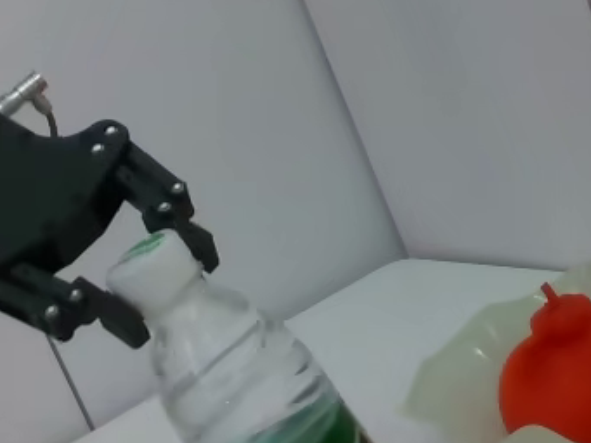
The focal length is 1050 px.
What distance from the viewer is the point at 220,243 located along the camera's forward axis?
1001 mm

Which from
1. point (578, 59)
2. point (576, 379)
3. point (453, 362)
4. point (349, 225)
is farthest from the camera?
point (349, 225)

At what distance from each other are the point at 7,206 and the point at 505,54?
443 millimetres

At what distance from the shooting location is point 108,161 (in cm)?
44.3

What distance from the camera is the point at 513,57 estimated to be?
29.93 inches

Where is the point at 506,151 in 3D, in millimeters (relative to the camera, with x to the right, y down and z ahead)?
(168, -55, 822)

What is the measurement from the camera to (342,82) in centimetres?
102.3

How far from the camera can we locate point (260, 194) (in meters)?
1.015

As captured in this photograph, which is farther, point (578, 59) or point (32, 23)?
point (32, 23)

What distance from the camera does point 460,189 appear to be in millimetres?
916

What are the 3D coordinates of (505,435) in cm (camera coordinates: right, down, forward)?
(11.4, 11.7, 57.5)

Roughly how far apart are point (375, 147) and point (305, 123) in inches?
2.86

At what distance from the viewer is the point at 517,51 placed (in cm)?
75.3

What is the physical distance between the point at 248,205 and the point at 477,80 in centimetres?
28.8

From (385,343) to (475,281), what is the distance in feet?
0.352

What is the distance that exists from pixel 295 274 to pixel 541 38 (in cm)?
40.0

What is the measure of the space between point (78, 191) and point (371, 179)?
646 millimetres

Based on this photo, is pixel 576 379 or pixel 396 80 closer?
pixel 576 379

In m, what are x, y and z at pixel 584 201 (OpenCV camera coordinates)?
(0.214, -0.014, 0.764)

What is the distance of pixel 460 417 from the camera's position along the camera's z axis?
57.3 cm

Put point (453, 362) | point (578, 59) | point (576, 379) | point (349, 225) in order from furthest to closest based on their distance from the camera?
1. point (349, 225)
2. point (578, 59)
3. point (453, 362)
4. point (576, 379)

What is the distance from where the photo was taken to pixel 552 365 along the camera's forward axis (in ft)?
1.809

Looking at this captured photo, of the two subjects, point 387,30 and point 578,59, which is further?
point 387,30
